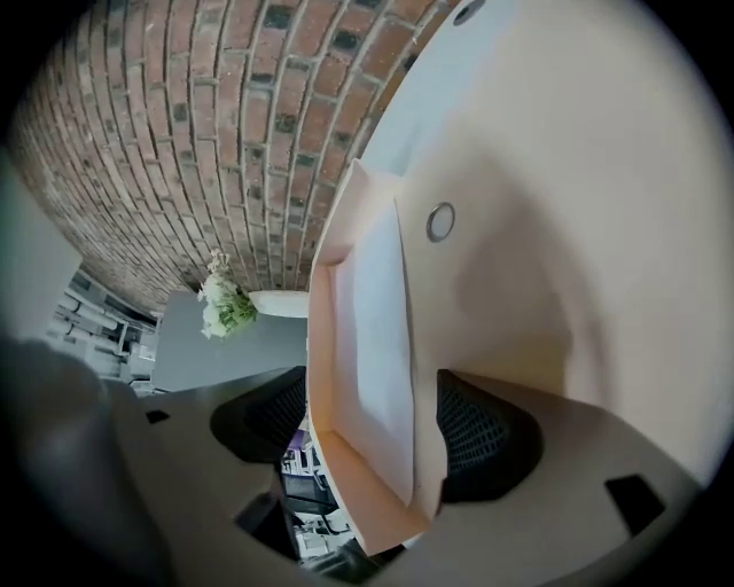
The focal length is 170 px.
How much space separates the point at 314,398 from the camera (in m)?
0.223

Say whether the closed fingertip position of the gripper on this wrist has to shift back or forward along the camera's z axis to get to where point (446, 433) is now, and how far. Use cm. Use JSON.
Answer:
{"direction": "back", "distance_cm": 4.1}

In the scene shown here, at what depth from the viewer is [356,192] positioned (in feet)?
0.567

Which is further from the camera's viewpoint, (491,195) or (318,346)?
(318,346)

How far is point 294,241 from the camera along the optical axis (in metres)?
0.565

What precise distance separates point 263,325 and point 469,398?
0.921m

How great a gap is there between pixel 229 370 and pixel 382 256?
86.5cm

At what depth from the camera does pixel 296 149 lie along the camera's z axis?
0.295 meters

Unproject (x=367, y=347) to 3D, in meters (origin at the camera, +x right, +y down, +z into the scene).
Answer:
(0.000, 0.071, 0.203)

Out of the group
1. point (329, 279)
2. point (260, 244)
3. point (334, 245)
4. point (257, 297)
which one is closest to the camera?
point (334, 245)

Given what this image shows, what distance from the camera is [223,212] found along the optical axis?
0.399 metres

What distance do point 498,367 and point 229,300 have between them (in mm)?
475

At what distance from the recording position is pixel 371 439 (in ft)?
0.534

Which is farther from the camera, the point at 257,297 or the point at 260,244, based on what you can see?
the point at 260,244

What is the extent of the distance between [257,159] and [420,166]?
0.374 metres

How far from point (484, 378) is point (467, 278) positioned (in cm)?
5.7

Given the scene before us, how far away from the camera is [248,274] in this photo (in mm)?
726

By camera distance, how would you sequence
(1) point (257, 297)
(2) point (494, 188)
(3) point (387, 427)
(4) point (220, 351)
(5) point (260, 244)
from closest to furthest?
(2) point (494, 188) < (3) point (387, 427) < (1) point (257, 297) < (5) point (260, 244) < (4) point (220, 351)

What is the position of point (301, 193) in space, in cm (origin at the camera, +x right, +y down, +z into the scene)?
(-17.2, -24.8, 39.8)

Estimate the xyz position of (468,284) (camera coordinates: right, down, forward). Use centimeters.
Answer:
(5.9, -0.3, 9.3)

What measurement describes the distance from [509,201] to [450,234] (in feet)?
0.143

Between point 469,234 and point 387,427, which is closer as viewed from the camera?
point 469,234

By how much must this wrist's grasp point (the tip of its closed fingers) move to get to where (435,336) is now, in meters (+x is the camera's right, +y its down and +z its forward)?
(0.053, -0.021, 0.006)

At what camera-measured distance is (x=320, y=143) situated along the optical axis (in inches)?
11.51

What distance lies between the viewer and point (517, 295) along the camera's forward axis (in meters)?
0.066

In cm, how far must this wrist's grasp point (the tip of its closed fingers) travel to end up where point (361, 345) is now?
11.3

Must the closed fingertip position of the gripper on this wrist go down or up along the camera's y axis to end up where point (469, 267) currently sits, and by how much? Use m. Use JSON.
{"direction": "up", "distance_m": 0.066}
